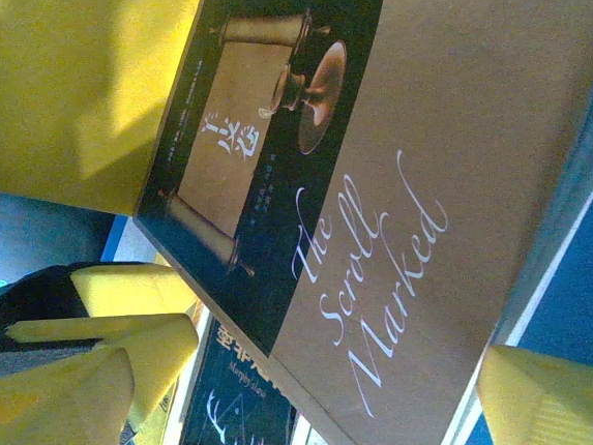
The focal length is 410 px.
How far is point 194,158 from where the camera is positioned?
7.90 inches

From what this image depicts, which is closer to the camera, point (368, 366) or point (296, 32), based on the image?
point (368, 366)

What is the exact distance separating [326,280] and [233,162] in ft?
0.24

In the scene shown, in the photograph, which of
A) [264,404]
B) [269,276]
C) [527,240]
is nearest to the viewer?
[527,240]

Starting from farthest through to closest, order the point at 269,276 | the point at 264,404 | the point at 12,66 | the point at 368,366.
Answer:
the point at 264,404, the point at 12,66, the point at 269,276, the point at 368,366

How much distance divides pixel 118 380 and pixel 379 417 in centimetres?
6.5

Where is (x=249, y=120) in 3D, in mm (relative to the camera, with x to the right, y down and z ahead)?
(-19, -42, 168)

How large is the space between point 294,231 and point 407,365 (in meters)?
0.06

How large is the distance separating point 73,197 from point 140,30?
0.318 feet

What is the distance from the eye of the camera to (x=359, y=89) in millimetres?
124

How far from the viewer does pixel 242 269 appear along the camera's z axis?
15.8 cm

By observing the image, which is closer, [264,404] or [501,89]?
[501,89]

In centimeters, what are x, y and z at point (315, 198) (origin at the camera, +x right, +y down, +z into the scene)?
(0.6, -0.8, 13.3)

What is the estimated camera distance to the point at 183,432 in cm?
41.5

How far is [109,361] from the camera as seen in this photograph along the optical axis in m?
0.08

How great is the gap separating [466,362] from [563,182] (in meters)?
0.04

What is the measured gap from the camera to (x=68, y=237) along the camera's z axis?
0.67 m

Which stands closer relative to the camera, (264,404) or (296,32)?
(296,32)

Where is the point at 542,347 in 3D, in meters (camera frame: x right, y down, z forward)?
(0.128, 0.065, 0.210)

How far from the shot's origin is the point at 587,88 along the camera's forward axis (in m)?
0.08

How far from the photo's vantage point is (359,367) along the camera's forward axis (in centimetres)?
11.1

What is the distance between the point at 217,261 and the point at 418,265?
0.312 ft

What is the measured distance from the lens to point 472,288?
93 millimetres
